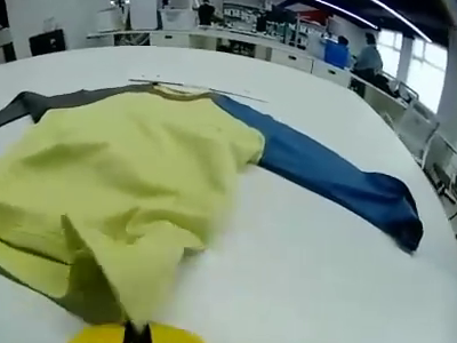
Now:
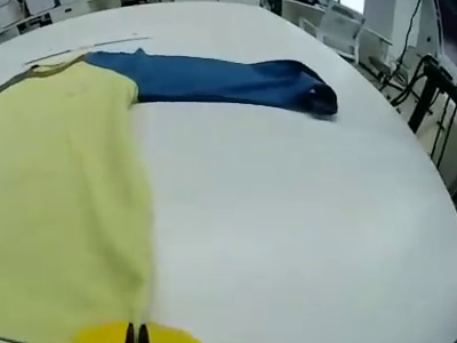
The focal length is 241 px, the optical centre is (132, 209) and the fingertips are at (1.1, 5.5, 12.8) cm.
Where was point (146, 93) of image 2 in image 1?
[265, 158]
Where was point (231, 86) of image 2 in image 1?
[340, 185]
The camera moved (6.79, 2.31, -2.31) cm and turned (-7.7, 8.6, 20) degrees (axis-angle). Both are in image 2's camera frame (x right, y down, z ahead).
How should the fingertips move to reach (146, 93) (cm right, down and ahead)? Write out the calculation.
In image 1: (265, 158)
Lens distortion: too large to triangulate
Depth: about 24.4 cm
Right of the camera: about 1.6 cm
Down from the camera: about -12.8 cm
From the fingertips = (right, down, depth) - fingertips = (1.6, -12.8, 24.4) - (1.1, 5.5, 12.8) = (0.5, -18.3, 11.6) cm
Is that point where the fingertips would close? no
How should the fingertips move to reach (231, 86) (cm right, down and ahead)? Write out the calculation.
In image 1: (340, 185)
Lens distortion: too large to triangulate
Depth: about 23.3 cm
Right of the camera: about 11.3 cm
Down from the camera: about -14.1 cm
From the fingertips = (right, down, depth) - fingertips = (11.3, -14.1, 23.3) - (1.1, 5.5, 12.8) = (10.2, -19.6, 10.5) cm
Is that point where the fingertips would close? no
